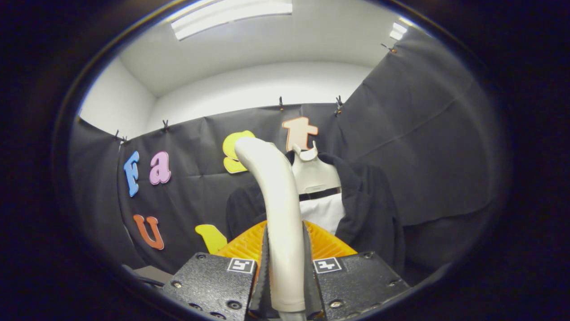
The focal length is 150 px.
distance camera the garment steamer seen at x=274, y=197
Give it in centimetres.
11.4 centimetres
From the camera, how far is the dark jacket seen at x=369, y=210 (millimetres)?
227 millimetres
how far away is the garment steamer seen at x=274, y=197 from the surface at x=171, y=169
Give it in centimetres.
86.7 centimetres
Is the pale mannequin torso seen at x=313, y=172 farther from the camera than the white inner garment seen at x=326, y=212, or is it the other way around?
the pale mannequin torso
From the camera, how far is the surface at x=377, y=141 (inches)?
19.2 inches
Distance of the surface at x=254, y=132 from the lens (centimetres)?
76.6 centimetres
